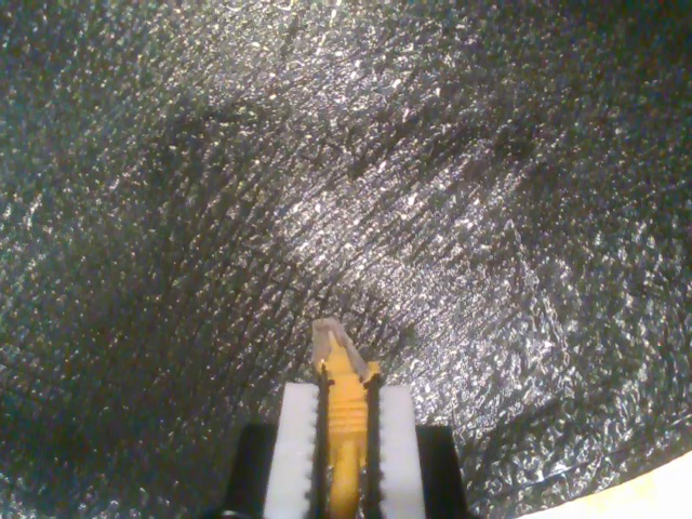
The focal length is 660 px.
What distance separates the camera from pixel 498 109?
0.286m

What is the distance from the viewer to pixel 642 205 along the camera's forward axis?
29.0 cm

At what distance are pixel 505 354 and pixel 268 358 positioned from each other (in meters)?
0.104

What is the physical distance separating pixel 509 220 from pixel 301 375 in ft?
0.373

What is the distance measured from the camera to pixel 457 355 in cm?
28.9

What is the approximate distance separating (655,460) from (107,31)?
0.302 meters

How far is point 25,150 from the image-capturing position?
27.3cm

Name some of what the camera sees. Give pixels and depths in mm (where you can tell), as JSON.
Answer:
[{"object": "cable", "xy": [346, 407]}, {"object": "black bubble-wrap mat", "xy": [324, 163], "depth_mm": 283}]

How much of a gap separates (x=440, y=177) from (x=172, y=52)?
0.406ft

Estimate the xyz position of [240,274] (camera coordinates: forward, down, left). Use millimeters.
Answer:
(283, 7, 49)

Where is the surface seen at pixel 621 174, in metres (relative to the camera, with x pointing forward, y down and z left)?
(0.289, -0.036, -0.117)

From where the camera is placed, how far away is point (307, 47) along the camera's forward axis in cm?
27.8

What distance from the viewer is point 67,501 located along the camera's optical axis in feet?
0.932

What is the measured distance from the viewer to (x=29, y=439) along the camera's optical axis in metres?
0.282

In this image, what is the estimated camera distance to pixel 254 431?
0.221 metres
